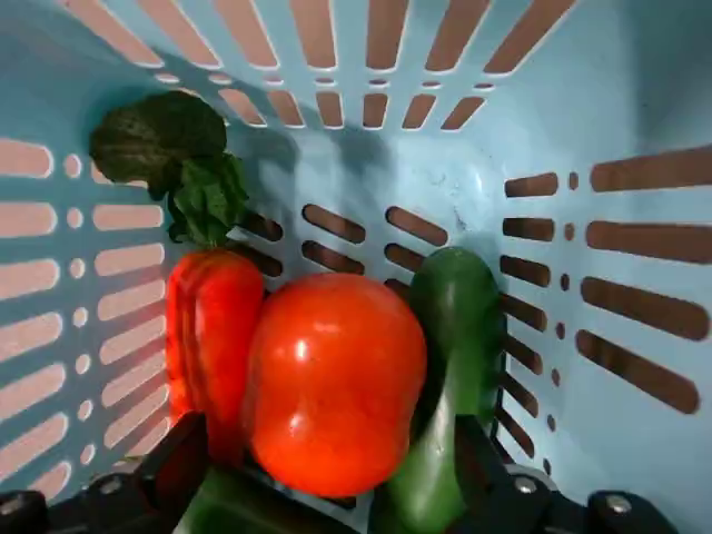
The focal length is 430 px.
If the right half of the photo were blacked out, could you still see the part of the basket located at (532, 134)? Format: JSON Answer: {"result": "no"}
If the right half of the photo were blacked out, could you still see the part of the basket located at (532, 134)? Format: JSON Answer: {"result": "no"}
